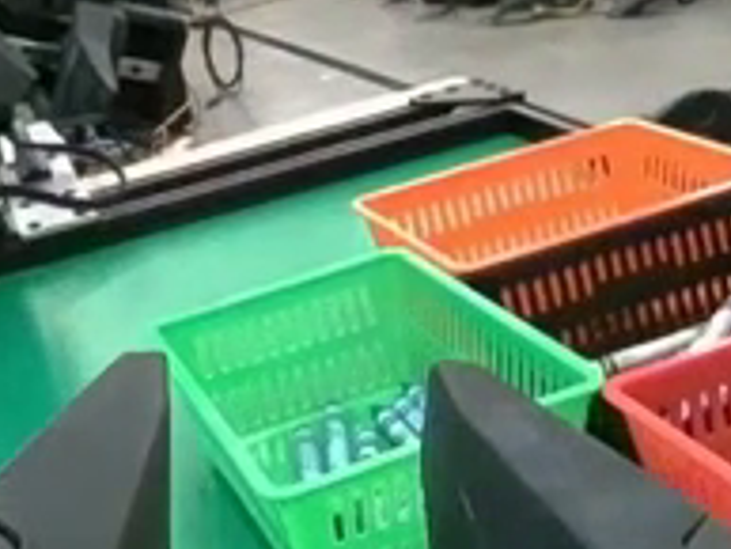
Prompt: Let me know the depth of the point at column 70, row 478. Answer in a sentence.
Response: It's about 3.1 in away.

Prompt: Estimate how far the point at column 441, row 198 lies from the point at column 721, row 365 in the physical scene. Answer in a sentence.
Response: It's about 8.6 in.

Prompt: Tell me the distance between the point at column 13, row 62 and the point at column 509, row 444. Tell me briefly.
Response: ~19.7 in

Prompt: What depth would a depth sensor at the camera report for the point at column 13, row 62? Answer in a sentence.
Response: Its depth is about 21.5 in.

Prompt: Need the farther of the point at column 441, row 198 and the point at column 721, row 365 from the camera. Answer in a sentence.
Response: I think the point at column 441, row 198.

Prompt: hey which is further back, the point at column 47, row 384 or the point at column 611, row 81
Answer in a sentence.
Response: The point at column 611, row 81 is farther.

Prompt: Find the distance between the point at column 509, row 444 and the camera. Answer in a sentence.
Response: Its depth is about 3.5 in.

